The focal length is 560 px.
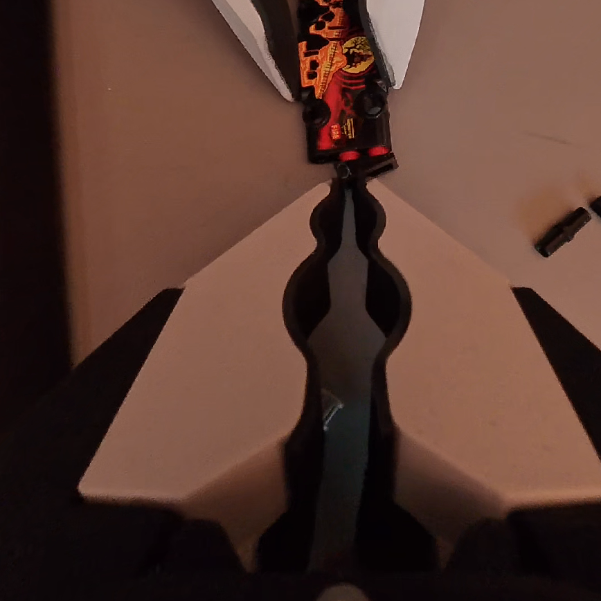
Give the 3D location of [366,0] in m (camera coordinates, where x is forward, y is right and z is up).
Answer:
(0.123, 0.016, 0.072)

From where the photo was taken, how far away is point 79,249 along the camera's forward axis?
161mm

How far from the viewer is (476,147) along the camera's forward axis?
0.492 feet

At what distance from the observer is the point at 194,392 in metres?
0.079

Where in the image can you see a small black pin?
[365,165]

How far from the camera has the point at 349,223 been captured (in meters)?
0.149

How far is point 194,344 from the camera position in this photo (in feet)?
0.283

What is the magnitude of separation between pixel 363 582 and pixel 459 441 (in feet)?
0.073

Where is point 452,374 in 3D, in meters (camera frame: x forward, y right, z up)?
(0.079, 0.022, -0.010)

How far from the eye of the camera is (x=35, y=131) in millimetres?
159

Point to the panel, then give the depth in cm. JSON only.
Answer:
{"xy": [336, 61], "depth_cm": 14.8}

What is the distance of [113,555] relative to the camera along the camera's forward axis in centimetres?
6.3

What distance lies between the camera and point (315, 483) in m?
0.143
